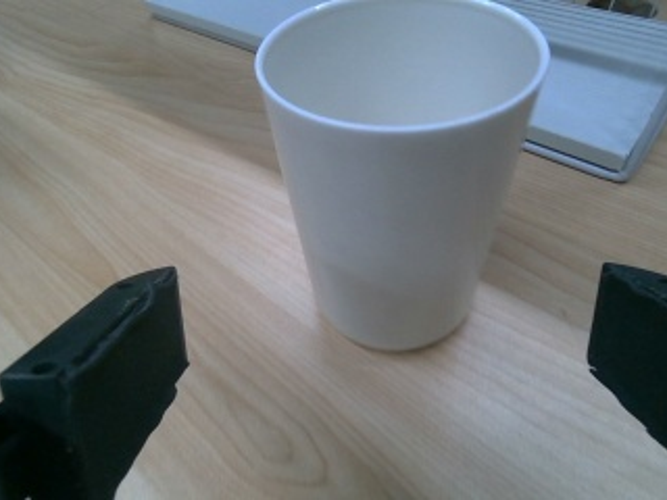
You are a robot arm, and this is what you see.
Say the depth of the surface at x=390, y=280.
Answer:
5.3in
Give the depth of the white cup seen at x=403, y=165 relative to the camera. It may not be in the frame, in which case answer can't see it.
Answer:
3.9in
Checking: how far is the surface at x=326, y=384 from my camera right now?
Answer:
6.6in
